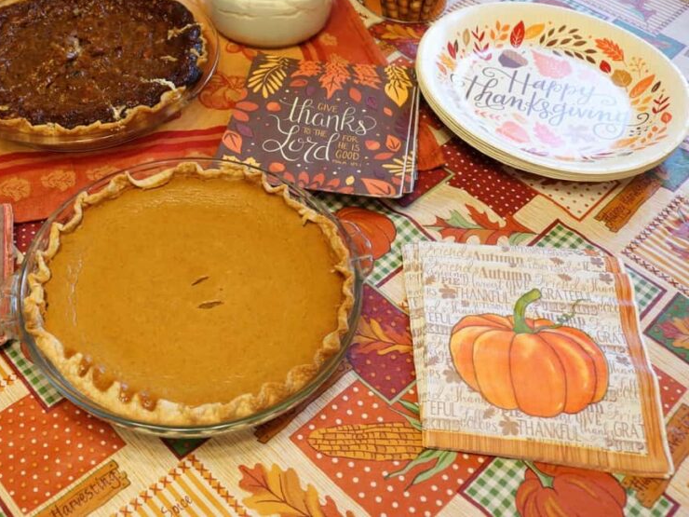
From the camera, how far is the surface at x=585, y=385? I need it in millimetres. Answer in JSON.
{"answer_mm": 667}
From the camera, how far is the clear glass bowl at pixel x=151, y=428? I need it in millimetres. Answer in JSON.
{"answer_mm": 636}
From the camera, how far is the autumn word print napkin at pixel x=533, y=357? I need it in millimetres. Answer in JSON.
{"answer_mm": 682}
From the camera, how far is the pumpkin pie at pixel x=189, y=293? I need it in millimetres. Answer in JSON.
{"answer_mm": 717}
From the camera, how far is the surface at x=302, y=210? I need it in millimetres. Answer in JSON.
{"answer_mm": 755}
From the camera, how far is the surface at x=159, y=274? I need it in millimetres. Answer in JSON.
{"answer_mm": 728}
